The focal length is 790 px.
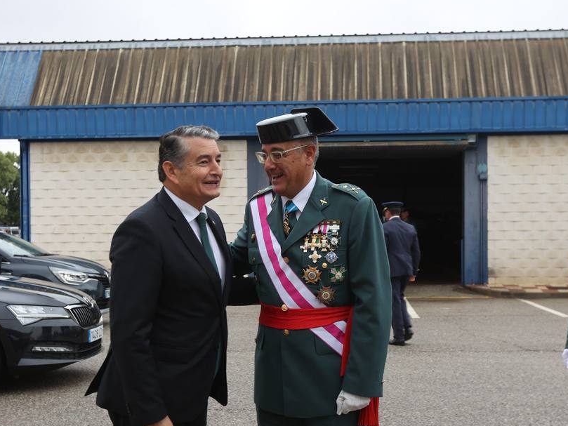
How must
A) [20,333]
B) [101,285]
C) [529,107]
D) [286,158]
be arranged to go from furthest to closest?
[529,107] → [101,285] → [20,333] → [286,158]

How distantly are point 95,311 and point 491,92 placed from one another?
43.9 ft

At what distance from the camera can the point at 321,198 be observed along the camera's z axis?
299cm

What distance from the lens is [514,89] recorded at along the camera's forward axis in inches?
728

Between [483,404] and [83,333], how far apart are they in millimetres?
3594

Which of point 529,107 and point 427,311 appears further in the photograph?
point 529,107

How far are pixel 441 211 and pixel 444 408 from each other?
97.0 feet

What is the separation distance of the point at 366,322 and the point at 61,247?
16627 millimetres

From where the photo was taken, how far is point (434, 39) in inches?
778

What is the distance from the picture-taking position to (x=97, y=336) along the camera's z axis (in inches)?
296

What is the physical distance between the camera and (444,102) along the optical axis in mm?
17768

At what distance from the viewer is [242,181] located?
1835cm

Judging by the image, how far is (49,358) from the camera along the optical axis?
6921 millimetres

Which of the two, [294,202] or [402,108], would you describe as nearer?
[294,202]

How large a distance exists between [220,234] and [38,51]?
18.4m

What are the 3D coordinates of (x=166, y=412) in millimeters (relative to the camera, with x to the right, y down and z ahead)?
(-418, 706, 2766)

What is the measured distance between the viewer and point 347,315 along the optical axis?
294 centimetres

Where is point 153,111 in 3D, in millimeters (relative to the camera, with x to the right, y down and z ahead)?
(-2976, -2316, 18037)

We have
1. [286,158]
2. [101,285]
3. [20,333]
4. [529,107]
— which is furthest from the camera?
[529,107]

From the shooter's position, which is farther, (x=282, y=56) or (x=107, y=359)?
(x=282, y=56)

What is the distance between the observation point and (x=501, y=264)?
18056 millimetres

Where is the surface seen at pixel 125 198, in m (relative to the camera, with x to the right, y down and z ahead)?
(-3.71, -0.34, 18.45)

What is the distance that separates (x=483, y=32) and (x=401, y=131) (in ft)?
12.9
